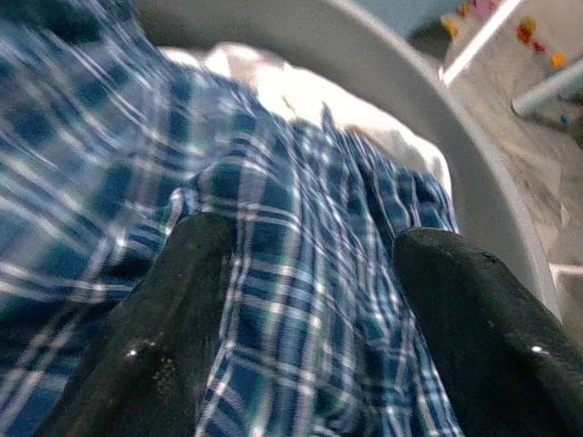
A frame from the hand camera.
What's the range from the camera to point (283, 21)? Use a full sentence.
From the lens, point (283, 21) is about 21.9 cm away.
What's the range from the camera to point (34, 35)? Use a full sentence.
From the lens, point (34, 35) is about 11.4 cm away.
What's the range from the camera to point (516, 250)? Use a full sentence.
From the lens, point (516, 250) is about 20.6 cm away.
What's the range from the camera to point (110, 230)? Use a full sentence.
From the lens, point (110, 230) is about 9.9 cm away.
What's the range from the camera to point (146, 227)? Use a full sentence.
From the lens, point (146, 227) is about 10.6 cm away.
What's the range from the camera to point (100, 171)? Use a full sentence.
From the lens, point (100, 171) is about 10.3 cm away.
